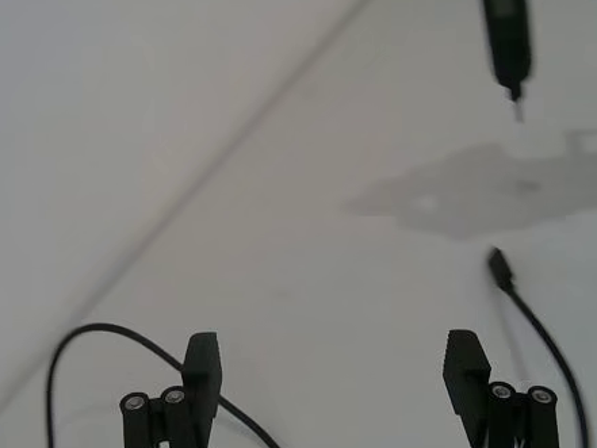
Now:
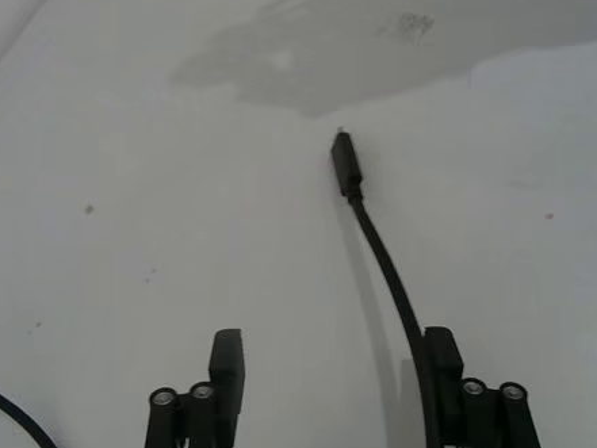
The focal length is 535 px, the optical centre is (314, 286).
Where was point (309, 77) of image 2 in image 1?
[456, 216]
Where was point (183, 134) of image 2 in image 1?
[369, 248]
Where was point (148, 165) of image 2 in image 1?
[346, 266]
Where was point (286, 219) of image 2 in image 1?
[453, 305]
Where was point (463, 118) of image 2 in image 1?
[568, 248]
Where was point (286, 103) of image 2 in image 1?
[441, 232]
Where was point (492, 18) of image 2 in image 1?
[580, 186]
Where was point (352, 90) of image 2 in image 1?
[488, 226]
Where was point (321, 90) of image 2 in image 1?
[466, 225]
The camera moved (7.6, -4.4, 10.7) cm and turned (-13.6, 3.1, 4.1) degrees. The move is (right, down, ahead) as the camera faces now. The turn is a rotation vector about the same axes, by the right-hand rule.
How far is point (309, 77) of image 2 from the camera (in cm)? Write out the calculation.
In image 1: (456, 216)
Lens distortion: small
Without the rotation = (456, 216) rotated by (13.6, -3.1, -4.1) degrees = (423, 72)
Parallax in x = 423 - 309 = 114 px
Pixels from centre = 423 - 314 = 109 px
Depth = (focal length * move right - pixels from centre * move ahead) / parallax = (535 * 7.6 - 109 * 10.7) / 114 = (4066 - 1166.3) / 114 = 2899.7 / 114 = 25.4 cm
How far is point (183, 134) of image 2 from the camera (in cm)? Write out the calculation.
In image 1: (369, 248)
Lens distortion: small
Without the rotation = (369, 248) rotated by (13.6, -3.1, -4.1) degrees = (334, 113)
Parallax in x = 334 - 183 = 151 px
Pixels from centre = 334 - 314 = 20 px
Depth = (focal length * move right - pixels from centre * move ahead) / parallax = (535 * 7.6 - 20 * 10.7) / 151 = (4066 - 214) / 151 = 3852 / 151 = 25.5 cm
